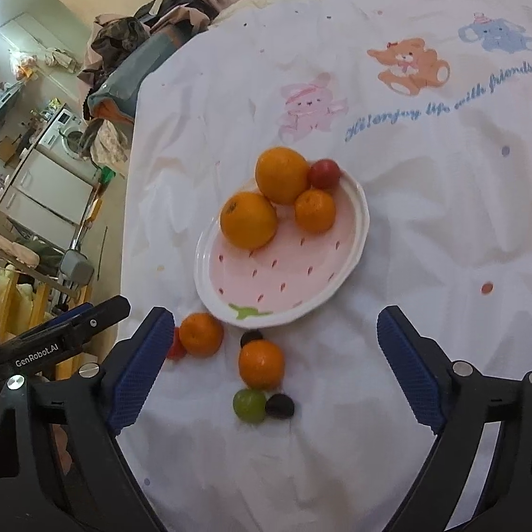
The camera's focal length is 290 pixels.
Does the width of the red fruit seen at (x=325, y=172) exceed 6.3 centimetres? No.
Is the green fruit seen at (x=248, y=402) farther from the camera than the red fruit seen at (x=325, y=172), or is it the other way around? Comparing how far the green fruit seen at (x=248, y=402) and the red fruit seen at (x=325, y=172) are from the camera, the farther is the red fruit.
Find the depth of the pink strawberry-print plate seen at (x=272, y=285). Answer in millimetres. The camera is separated from the pink strawberry-print plate seen at (x=272, y=285) by 289 millimetres.
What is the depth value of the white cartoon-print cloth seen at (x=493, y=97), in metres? Looking through the camera, the white cartoon-print cloth seen at (x=493, y=97) is about 0.226 metres away.
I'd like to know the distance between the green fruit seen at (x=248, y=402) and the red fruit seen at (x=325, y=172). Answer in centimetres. The segment joining the green fruit seen at (x=248, y=402) and the red fruit seen at (x=325, y=172) has a length of 22.3 centimetres.
